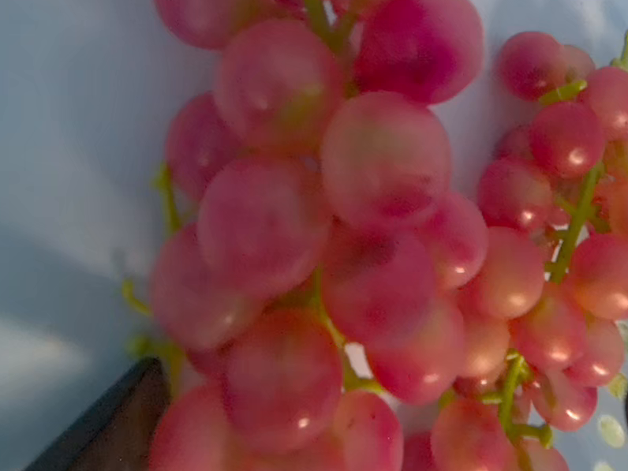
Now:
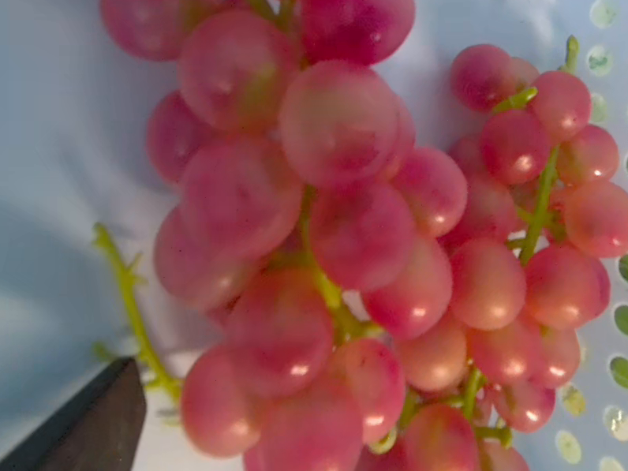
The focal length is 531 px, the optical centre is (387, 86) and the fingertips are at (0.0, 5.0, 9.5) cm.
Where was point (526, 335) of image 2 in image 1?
[571, 324]
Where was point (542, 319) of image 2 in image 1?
[588, 306]
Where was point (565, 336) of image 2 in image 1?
[609, 330]
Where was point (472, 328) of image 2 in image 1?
[514, 319]
